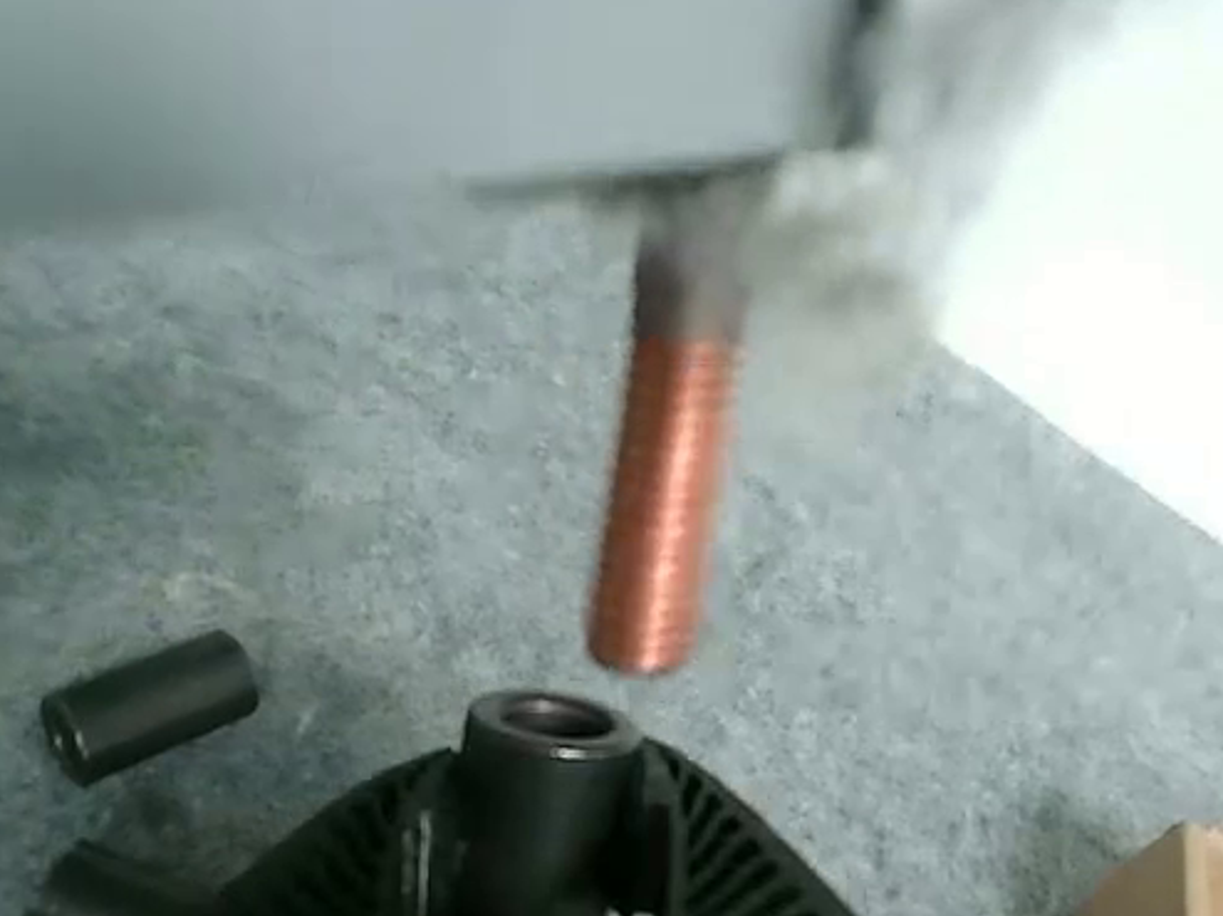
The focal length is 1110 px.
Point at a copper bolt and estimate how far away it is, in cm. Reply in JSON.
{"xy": [687, 288], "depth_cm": 7.9}
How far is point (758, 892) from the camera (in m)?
0.101
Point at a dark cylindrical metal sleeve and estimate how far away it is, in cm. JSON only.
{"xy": [120, 716], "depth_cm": 18.9}
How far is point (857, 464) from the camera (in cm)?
35.4
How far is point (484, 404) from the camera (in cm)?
30.1
